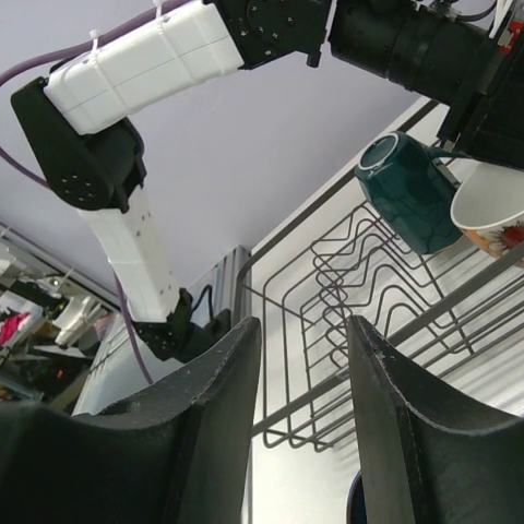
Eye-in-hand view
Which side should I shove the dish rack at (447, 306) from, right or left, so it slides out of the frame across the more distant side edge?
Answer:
right
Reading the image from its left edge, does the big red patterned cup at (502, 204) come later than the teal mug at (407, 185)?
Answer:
yes
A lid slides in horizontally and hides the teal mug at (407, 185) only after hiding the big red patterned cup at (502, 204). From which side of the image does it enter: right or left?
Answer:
right
